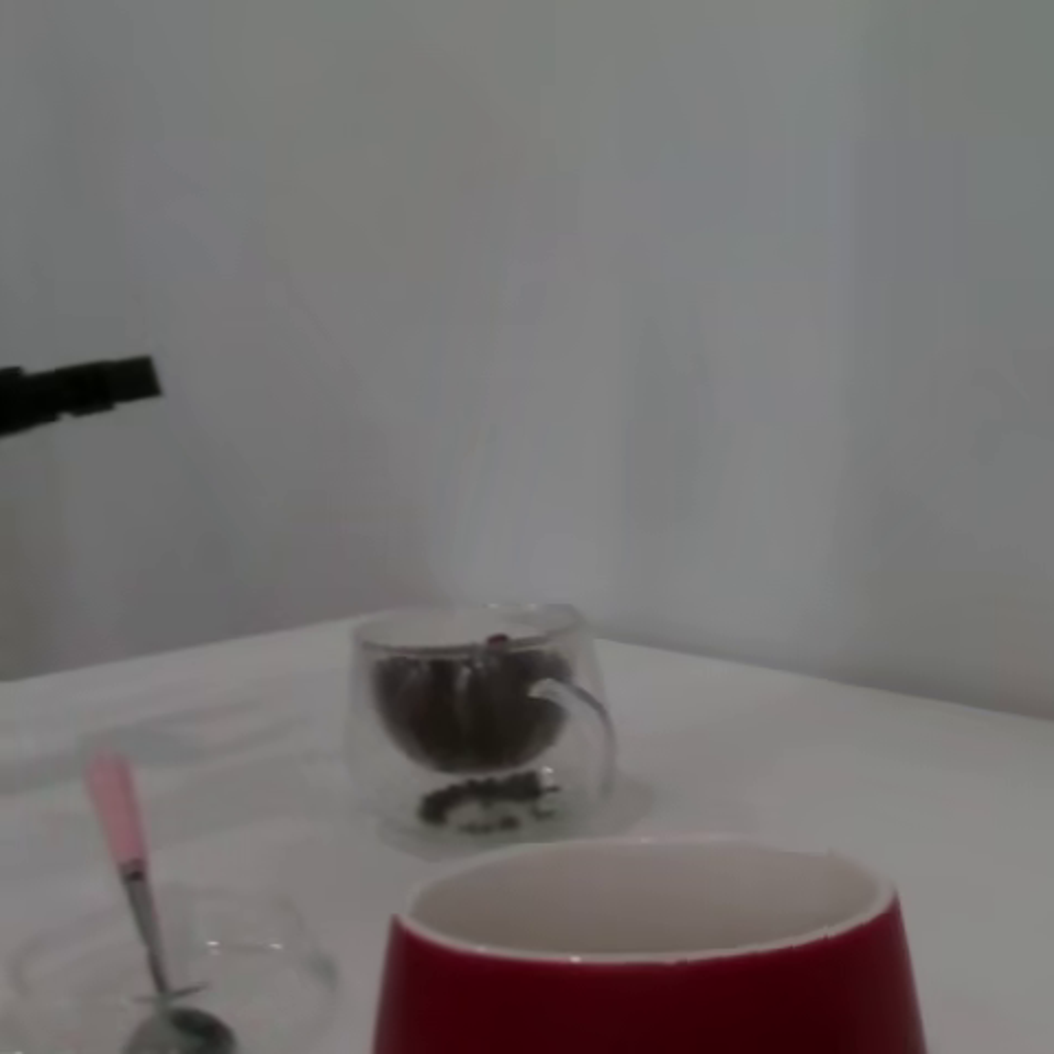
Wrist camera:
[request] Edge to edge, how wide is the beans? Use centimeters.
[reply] 5.6 centimeters
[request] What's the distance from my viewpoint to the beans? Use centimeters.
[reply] 46.9 centimeters
